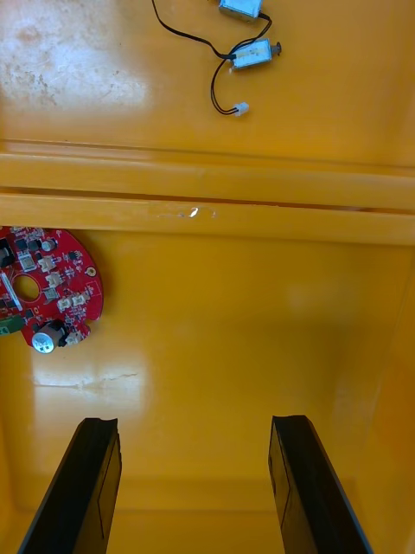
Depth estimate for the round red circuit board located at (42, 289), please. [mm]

225 mm

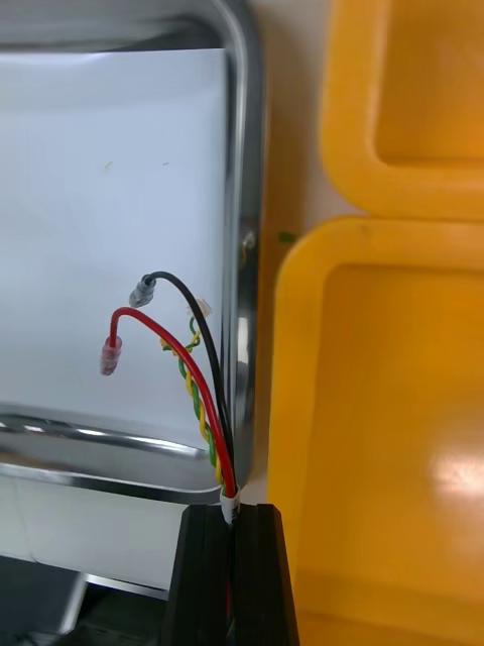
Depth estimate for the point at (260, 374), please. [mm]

224 mm

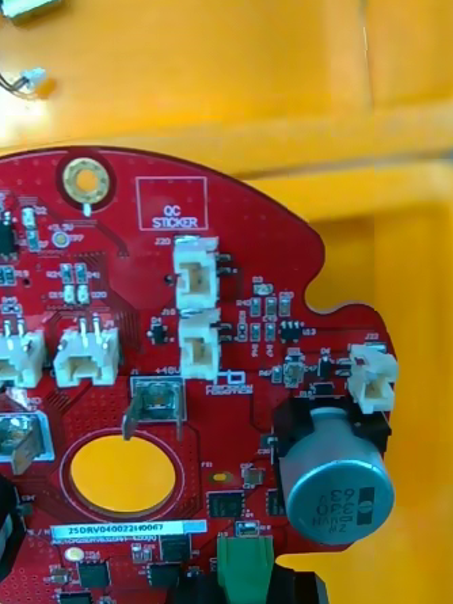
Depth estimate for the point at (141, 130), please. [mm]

223 mm

